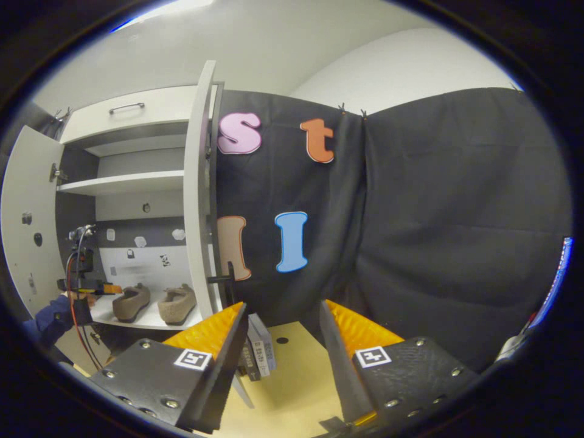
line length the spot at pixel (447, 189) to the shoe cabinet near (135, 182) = 1025 mm
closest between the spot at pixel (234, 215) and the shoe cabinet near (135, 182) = the shoe cabinet near (135, 182)
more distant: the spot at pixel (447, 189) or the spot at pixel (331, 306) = the spot at pixel (447, 189)
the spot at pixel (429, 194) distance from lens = 643 mm
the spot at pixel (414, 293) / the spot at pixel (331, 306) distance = 720 mm
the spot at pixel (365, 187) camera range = 941 mm
